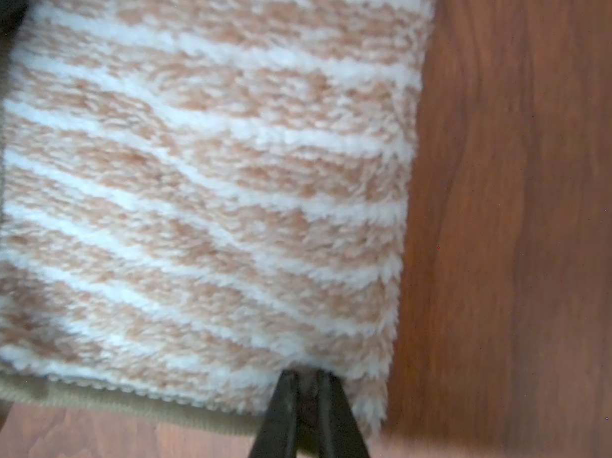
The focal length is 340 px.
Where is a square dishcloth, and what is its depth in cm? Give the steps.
Position in the image: (206, 154)
Edge pixels: (3, 130), (410, 178)
Size in the image = √((410 - 3)² + (178 - 130)²) = 410 px
True size ≈ 11.0 cm
Depth = focal length · true size / size in the image = 340 · 11.0 / 410 = 9.1 cm
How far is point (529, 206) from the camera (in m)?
0.086
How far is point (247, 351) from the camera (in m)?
0.091
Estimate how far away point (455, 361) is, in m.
0.094
